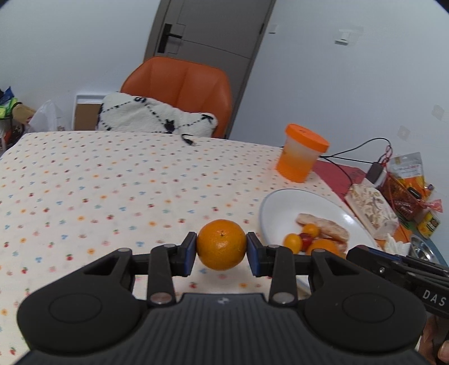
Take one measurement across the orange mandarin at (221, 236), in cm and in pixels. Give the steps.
True size ≈ 3.6 cm
Edge pixels: (221, 219), (221, 270)
Size in pixels = 270 - 219 = 51 px
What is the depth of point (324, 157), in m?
0.686
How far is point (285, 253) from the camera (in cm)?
9.7
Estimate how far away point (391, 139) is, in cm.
66.6
